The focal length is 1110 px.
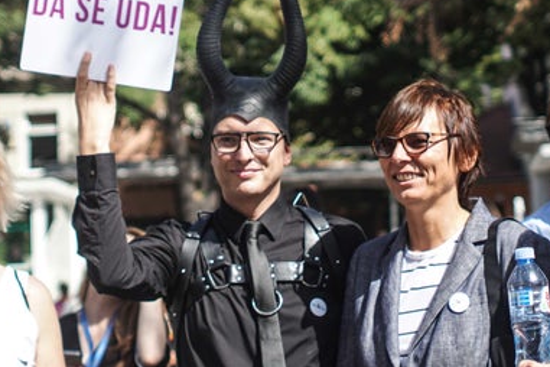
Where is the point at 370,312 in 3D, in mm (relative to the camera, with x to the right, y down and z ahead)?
(297, 403, 3476)

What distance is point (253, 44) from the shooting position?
69.1 ft

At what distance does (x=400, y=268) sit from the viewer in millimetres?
3517

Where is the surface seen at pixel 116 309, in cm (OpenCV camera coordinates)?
(-81, 65, 571)

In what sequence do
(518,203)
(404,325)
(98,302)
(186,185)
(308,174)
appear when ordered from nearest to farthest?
(404,325), (98,302), (518,203), (186,185), (308,174)

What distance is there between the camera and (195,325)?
12.2 feet

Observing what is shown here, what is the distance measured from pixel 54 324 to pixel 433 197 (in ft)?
4.08

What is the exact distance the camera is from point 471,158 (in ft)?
11.9

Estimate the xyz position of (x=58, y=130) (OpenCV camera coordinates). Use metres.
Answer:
(-6.67, -1.62, 34.17)

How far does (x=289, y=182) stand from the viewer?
2757 cm

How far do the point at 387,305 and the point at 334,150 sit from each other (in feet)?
75.0

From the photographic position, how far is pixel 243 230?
12.5 feet

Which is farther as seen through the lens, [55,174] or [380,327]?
[55,174]

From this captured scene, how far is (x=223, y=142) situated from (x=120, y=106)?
847 inches

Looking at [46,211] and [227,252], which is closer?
[227,252]

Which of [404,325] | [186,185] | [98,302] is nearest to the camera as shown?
[404,325]

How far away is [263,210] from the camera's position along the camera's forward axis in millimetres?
3897

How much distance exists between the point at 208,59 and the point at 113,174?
2.06 feet

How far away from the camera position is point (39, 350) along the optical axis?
322 centimetres

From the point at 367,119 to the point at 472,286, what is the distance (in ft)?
73.3

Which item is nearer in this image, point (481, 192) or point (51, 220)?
point (51, 220)

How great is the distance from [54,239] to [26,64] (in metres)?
23.3

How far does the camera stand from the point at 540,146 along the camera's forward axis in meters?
19.4
